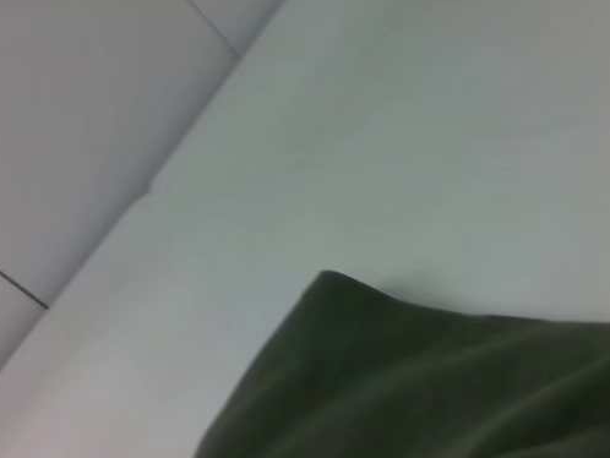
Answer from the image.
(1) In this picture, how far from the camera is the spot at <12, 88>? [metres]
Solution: Its depth is about 0.773 metres.
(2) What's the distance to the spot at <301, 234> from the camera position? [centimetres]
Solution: I'd say 53.4 centimetres.
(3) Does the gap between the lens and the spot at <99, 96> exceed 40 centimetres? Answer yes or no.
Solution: Yes.
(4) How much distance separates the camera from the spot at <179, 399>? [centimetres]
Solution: Roughly 49.4 centimetres from the viewpoint.
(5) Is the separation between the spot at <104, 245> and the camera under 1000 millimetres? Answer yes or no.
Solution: Yes.
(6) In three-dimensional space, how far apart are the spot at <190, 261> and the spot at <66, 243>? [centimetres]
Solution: Best guess: 24.5 centimetres.
